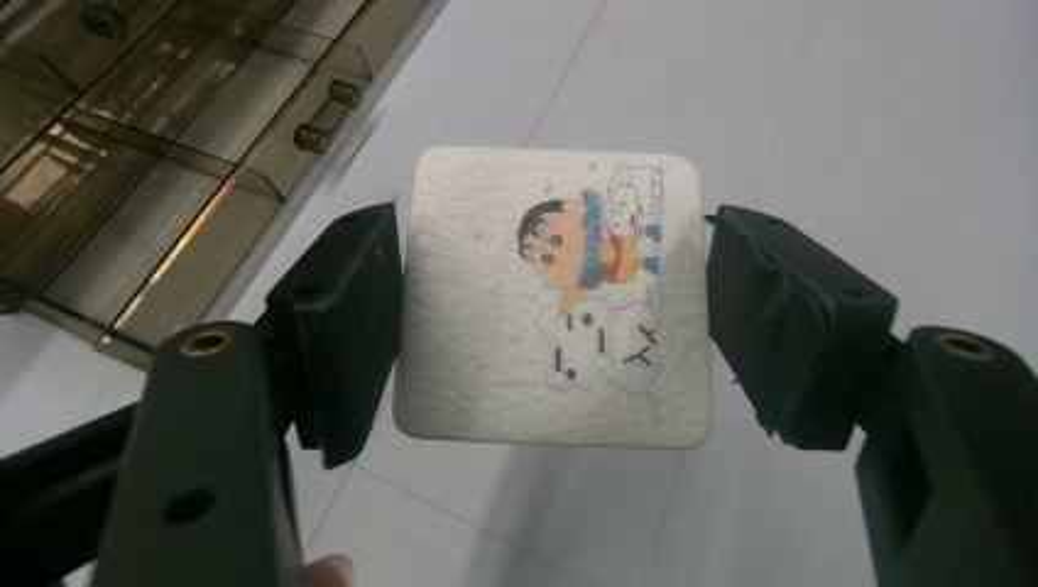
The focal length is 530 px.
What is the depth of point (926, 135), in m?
0.202
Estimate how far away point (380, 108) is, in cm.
23.5
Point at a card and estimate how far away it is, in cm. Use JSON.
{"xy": [556, 348], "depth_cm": 9.5}
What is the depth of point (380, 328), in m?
0.089
